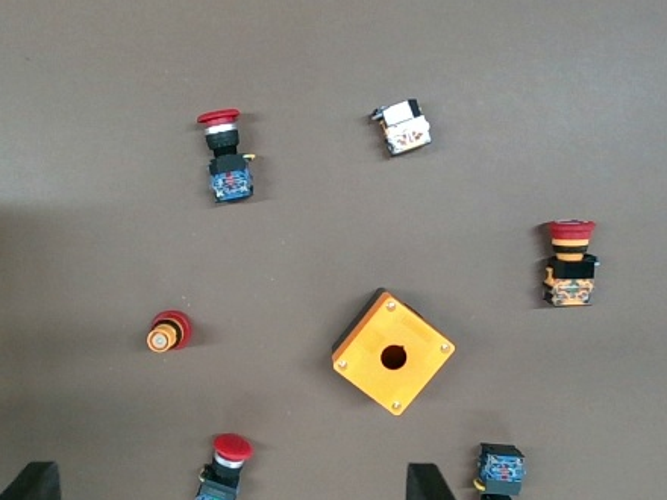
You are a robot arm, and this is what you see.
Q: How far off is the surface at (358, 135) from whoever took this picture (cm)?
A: 53.9 cm
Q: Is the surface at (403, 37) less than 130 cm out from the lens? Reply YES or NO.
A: YES
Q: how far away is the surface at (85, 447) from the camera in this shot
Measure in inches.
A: 21.8 in
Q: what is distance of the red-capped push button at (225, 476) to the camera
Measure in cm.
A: 53.6 cm
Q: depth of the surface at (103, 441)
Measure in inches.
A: 21.8 in
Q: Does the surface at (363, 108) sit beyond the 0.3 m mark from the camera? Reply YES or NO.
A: YES
